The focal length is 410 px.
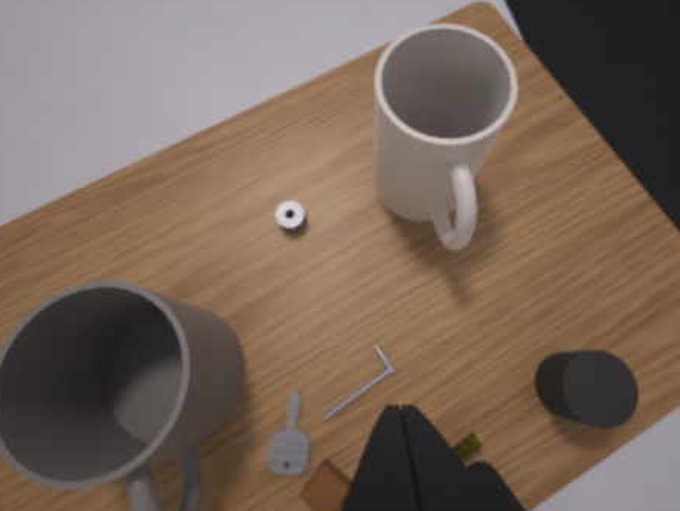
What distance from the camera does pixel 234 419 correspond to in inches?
10.25

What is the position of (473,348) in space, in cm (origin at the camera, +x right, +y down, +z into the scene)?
(8.8, 6.0, 25.9)

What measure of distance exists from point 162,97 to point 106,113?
0.140ft

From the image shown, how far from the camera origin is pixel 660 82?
1.14 metres

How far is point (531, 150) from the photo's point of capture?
0.29 metres

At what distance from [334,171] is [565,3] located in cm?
140.1

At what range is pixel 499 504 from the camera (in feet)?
0.75

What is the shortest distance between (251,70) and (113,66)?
110mm

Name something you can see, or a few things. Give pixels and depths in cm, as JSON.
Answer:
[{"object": "cube", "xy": [325, 490], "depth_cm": 22.7}, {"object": "hex key", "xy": [365, 387], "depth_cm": 25.5}, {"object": "cylinder", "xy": [588, 388], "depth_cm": 21.1}, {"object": "gear", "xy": [288, 213], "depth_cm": 28.5}, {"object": "mug", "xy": [114, 394], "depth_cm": 26.6}]

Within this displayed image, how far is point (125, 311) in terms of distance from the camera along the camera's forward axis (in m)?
0.25

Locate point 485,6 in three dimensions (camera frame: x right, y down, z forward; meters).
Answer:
(0.123, -0.208, 0.329)

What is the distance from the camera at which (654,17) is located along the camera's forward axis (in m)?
1.20

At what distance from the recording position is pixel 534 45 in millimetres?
1204

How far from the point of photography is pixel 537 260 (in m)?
0.27
